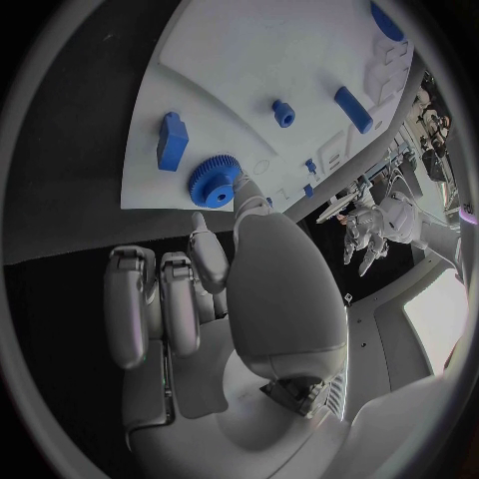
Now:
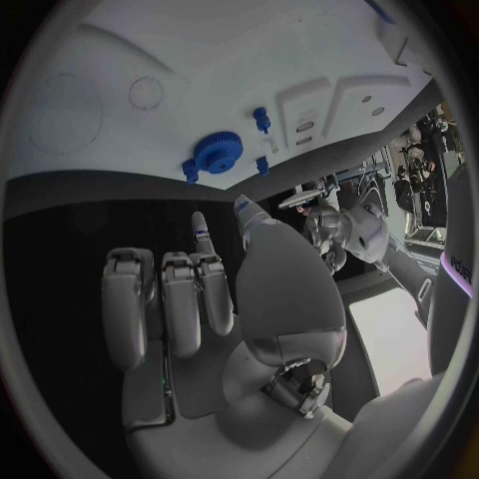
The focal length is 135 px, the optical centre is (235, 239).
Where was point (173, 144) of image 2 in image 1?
[261, 190]
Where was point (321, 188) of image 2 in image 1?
[354, 190]
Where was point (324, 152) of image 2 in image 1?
[349, 163]
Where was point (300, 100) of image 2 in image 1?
[330, 147]
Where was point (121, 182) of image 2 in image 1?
[218, 219]
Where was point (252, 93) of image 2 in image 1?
[306, 153]
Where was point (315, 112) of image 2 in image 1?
[339, 148]
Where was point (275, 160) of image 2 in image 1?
[316, 184]
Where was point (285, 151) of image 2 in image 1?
[323, 175]
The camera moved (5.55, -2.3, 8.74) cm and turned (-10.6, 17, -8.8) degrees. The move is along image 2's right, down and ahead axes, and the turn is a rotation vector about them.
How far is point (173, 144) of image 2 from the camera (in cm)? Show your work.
Match in image 1: (261, 190)
Lens distortion: too large to triangulate
Depth ≈ 11.5 cm
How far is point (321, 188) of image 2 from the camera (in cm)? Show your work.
Match in image 1: (354, 190)
Lens distortion: too large to triangulate
Depth ≈ 137.3 cm
